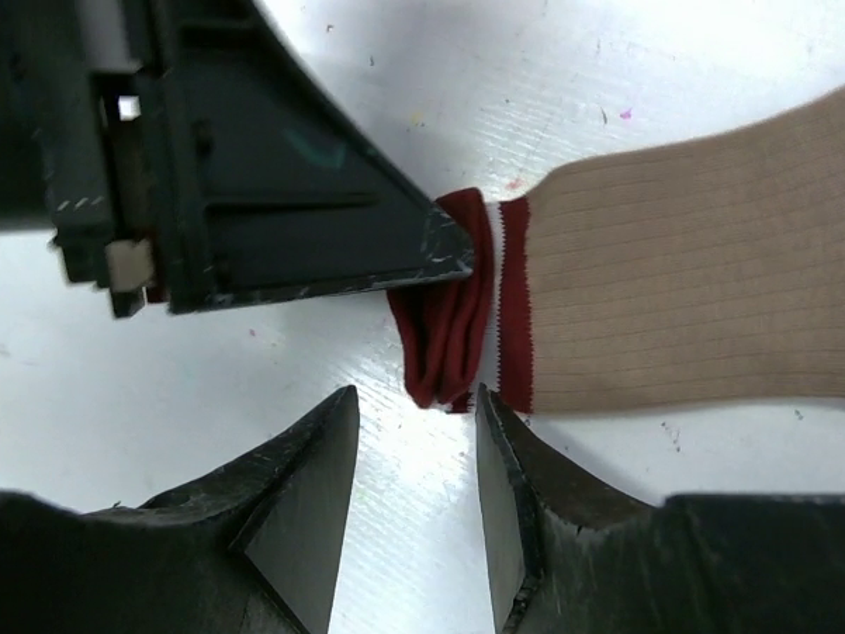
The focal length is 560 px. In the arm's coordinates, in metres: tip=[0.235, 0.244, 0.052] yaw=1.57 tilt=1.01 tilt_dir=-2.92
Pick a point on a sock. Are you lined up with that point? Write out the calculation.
Sock: at (696, 270)
Spot straight below the gripper: (451, 400)
Error right in the image ≈ 0.075 m
Error up in the image ≈ 0.039 m
Image right, in the arm's axes = (cos(yaw), sin(yaw)) = (cos(1.57), sin(1.57)) = (0.001, 1.000)
Image up, in the arm's axes = (-sin(yaw), cos(yaw)) = (-1.000, 0.001)
Move = error right × image right + error up × image up = 0.075 × (0.001, 1.000) + 0.039 × (-1.000, 0.001) = (-0.039, 0.075) m
New position = tip + move = (0.235, 0.244) + (-0.039, 0.075) = (0.196, 0.319) m
Length of the move = √((-0.039)² + 0.075²) = 0.085 m
Lined up (within 0.02 m)? 0.085 ≥ 0.02, so no
